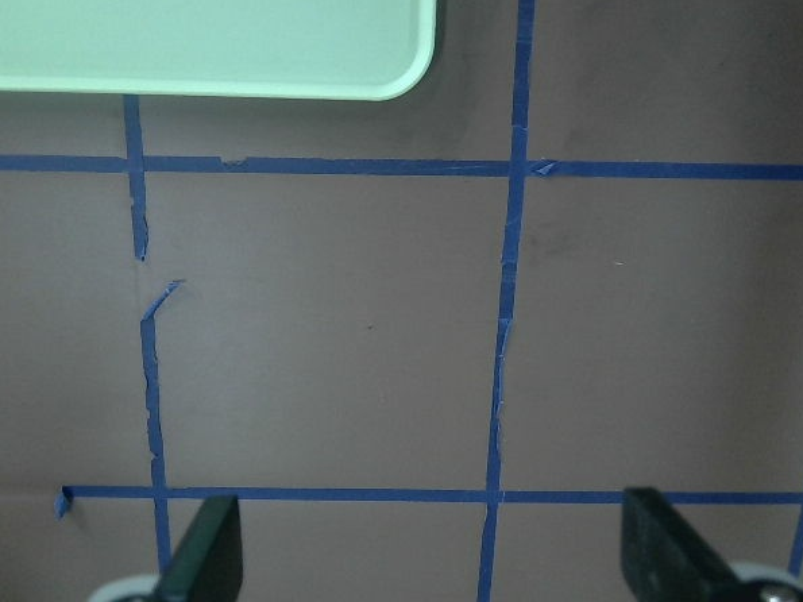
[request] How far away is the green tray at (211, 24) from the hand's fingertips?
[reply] 32.3 centimetres
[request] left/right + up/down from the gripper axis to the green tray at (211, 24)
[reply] 11.6 centimetres left and 18.8 centimetres up
